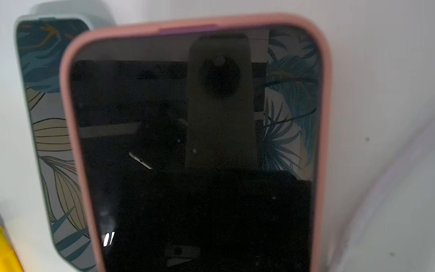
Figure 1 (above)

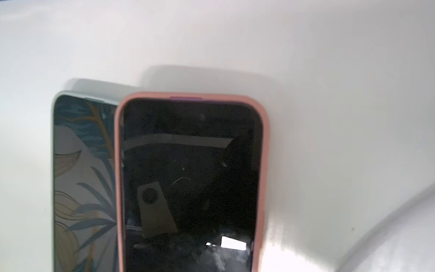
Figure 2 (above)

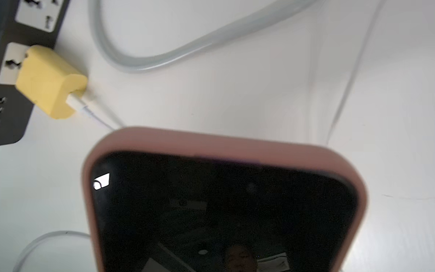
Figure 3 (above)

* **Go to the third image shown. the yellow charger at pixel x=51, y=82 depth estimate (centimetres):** 20.1
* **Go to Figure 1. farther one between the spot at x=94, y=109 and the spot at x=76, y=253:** spot at x=76, y=253
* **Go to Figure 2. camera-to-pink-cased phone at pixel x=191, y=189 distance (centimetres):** 11.6
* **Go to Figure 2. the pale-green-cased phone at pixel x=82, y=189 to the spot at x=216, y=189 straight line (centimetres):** 9.3
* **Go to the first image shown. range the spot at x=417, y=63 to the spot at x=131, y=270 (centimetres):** 9.9
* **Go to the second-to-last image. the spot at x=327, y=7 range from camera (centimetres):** 10.4
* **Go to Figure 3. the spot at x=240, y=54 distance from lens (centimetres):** 19.8
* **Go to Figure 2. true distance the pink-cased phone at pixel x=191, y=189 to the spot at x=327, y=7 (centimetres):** 9.1
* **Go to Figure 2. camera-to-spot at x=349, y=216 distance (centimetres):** 10.6
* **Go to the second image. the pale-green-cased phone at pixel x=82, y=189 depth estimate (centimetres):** 15.0
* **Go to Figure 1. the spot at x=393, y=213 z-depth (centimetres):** 7.5
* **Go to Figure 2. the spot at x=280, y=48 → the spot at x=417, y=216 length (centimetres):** 8.3
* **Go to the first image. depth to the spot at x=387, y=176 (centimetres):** 7.4
